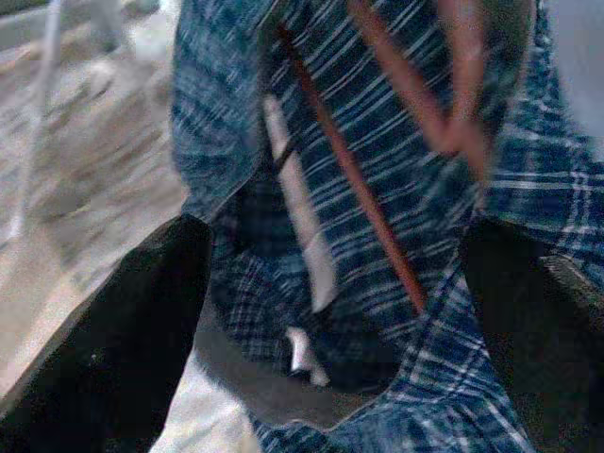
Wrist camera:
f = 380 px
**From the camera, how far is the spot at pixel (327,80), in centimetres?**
18.2

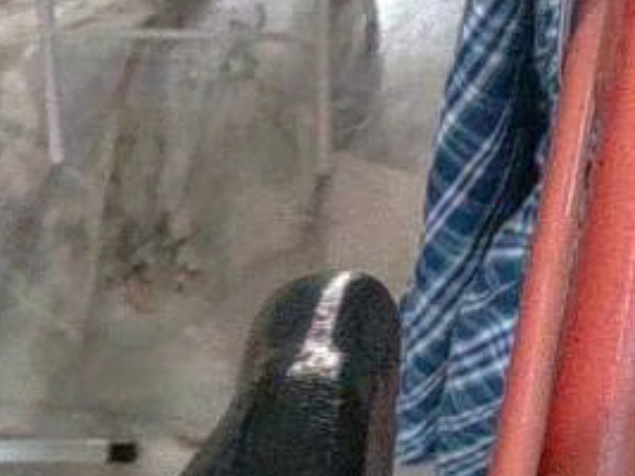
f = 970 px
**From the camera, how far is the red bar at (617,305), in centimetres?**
7.7

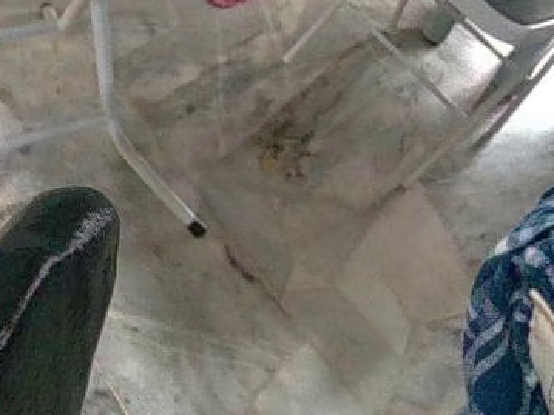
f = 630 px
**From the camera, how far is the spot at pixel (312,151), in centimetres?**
127.6

